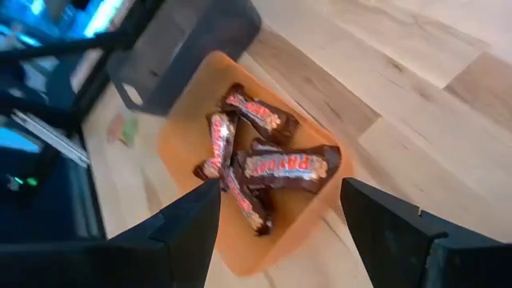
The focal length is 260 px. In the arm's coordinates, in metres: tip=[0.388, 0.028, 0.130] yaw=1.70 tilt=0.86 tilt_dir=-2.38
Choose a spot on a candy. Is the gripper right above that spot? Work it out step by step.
Candy: at (274, 123)
Going straight down, the gripper lands at: (366, 207)
Offset right in the image: about -0.072 m
Offset up in the image: about 0.083 m
Image right, in the arm's axes = (cos(yaw), sin(yaw)) = (cos(1.70), sin(1.70)) = (-0.129, 0.992)
Image up, in the arm's axes = (-sin(yaw), cos(yaw)) = (-0.992, -0.129)
Move = offset right * image right + offset up * image up = -0.072 * (-0.129, 0.992) + 0.083 * (-0.992, -0.129) = (-0.073, -0.082) m
Target = tip + move = (0.388, 0.028) + (-0.073, -0.082) = (0.315, -0.054) m
Distance to move = sqrt((-0.073)^2 + (-0.082)^2) = 0.110 m
Lined up (within 0.02 m)? 0.110 >= 0.02, so no
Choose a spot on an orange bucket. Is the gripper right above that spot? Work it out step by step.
Orange bucket: at (250, 252)
Going straight down, the gripper lands at: (366, 207)
Offset right in the image: about -0.089 m
Offset up in the image: about -0.037 m
Image right, in the arm's axes = (cos(yaw), sin(yaw)) = (cos(1.70), sin(1.70)) = (-0.129, 0.992)
Image up, in the arm's axes = (-sin(yaw), cos(yaw)) = (-0.992, -0.129)
Move = offset right * image right + offset up * image up = -0.089 * (-0.129, 0.992) + (-0.037) * (-0.992, -0.129) = (0.048, -0.084) m
Target = tip + move = (0.388, 0.028) + (0.048, -0.084) = (0.436, -0.056) m
Distance to move = sqrt(0.048^2 + (-0.084)^2) = 0.097 m
Lined up (within 0.02 m)? 0.097 >= 0.02, so no
